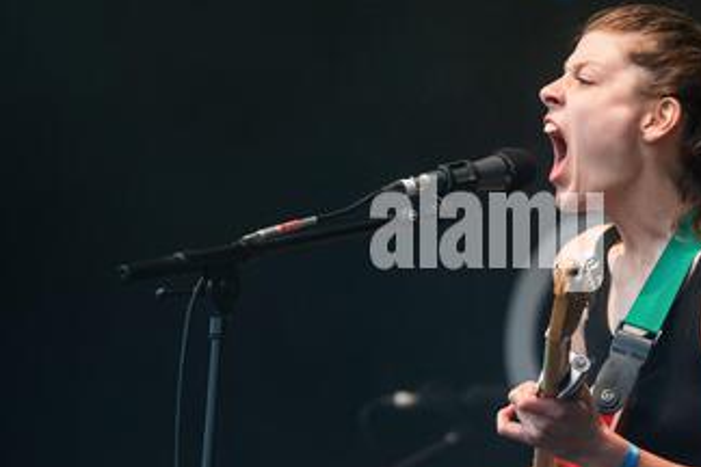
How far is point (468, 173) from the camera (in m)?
2.998
